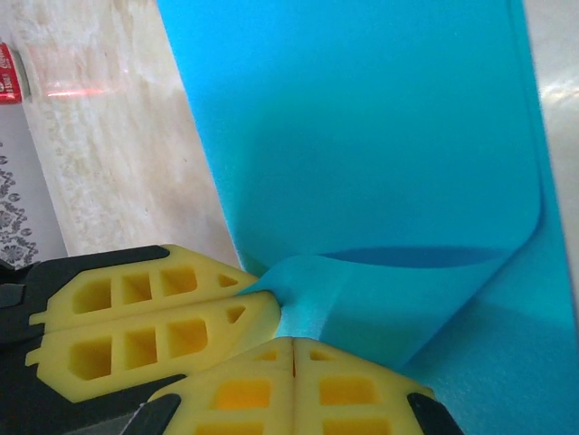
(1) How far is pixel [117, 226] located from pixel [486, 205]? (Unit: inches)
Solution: 10.3 in
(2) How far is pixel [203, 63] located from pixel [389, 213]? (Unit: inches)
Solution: 3.1 in
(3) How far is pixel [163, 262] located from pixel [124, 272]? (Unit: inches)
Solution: 0.5 in
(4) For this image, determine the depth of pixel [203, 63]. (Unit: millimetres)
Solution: 113 mm
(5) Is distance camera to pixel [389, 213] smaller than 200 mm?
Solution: yep
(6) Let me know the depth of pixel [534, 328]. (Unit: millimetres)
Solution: 60 mm
